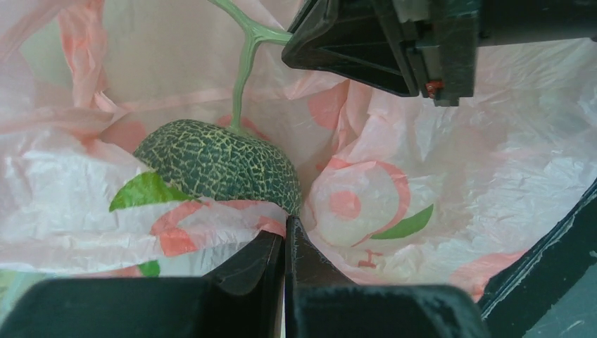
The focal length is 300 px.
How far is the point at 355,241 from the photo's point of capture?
9.23 inches

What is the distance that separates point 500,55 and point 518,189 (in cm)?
10.3

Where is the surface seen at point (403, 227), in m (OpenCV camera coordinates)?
(0.078, 0.043, 0.237)

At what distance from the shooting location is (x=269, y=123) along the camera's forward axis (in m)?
0.25

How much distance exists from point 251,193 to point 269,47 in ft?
0.44

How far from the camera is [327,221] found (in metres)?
0.23

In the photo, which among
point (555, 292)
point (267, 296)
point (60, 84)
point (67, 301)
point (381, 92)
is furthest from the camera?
point (555, 292)

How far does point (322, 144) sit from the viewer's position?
0.24 meters

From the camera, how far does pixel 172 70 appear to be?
0.25 meters

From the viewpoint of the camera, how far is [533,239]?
244 mm

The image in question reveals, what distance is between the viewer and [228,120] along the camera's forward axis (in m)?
0.25

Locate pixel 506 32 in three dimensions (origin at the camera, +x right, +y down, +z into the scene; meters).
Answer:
(0.063, -0.043, 0.093)

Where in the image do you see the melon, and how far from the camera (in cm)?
[212,165], 15.9 cm

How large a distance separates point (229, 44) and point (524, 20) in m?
0.21

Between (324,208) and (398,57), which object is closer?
(398,57)

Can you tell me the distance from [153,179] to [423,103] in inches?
7.40

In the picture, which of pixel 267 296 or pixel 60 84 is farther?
pixel 60 84

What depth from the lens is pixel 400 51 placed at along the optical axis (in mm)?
113
